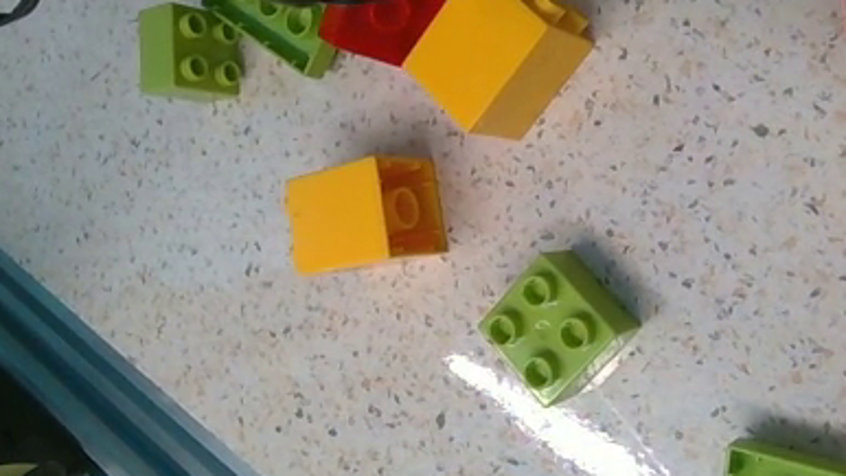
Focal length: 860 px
Prompt: I'm curious, is the small green brick @ (x=559, y=327) wider than 2 centimeters? Answer in JSON.
Response: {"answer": true}

Prompt: Would the small green brick @ (x=559, y=327) need to be nudged right or left to be horizontally centred in the image? Answer in JSON.
Response: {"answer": "left"}

